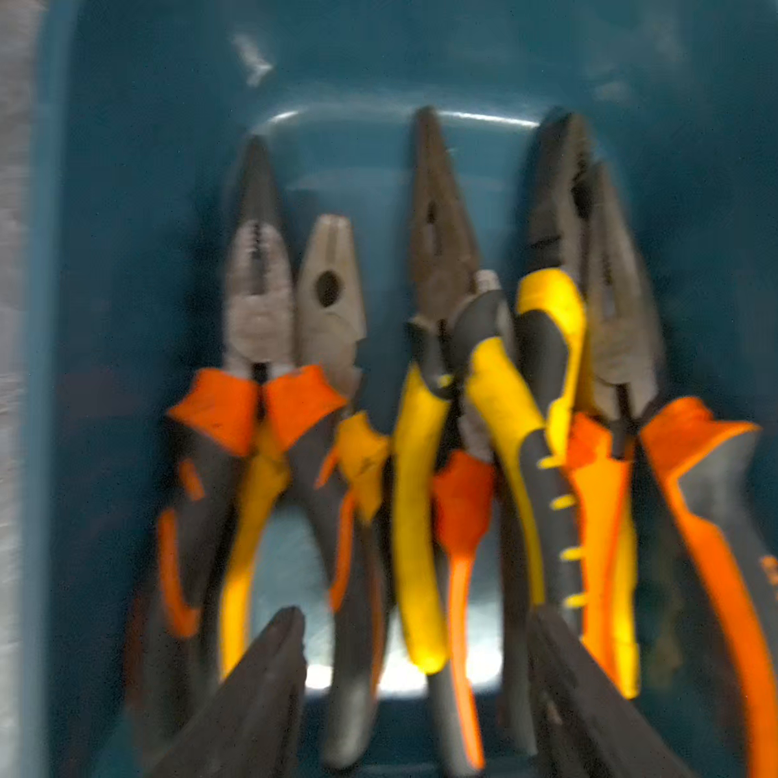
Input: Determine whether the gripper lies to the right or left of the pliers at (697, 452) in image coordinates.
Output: left
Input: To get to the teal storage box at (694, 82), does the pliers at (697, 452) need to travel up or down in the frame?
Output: up
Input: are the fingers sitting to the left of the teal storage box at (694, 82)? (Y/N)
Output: Y
